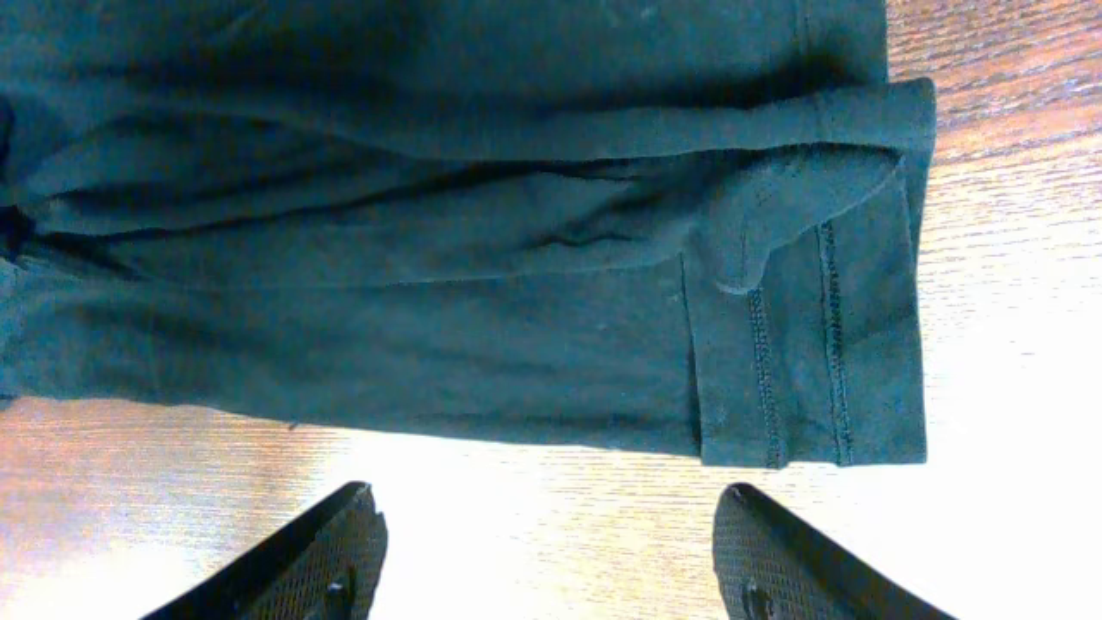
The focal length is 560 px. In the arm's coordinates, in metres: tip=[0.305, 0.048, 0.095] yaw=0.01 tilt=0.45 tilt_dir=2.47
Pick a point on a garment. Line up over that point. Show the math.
Garment: pixel (526, 221)
Spot straight below the gripper: (656, 367)
Error right in the image ≈ -0.047 m
Error up in the image ≈ 0.049 m
Image right, in the arm's axes = (cos(yaw), sin(yaw)) = (cos(0.01), sin(0.01)) = (1.000, 0.010)
Image up, in the arm's axes = (-sin(yaw), cos(yaw)) = (-0.010, 1.000)
Move = error right × image right + error up × image up = -0.047 × (1.000, 0.010) + 0.049 × (-0.010, 1.000) = (-0.047, 0.049) m
Target = tip + move = (0.305, 0.048) + (-0.047, 0.049) = (0.258, 0.097) m
Distance to move = √((-0.047)² + 0.049²) = 0.068 m
Lined up to begin with (within 0.02 m)? 0.068 ≥ 0.02, so no
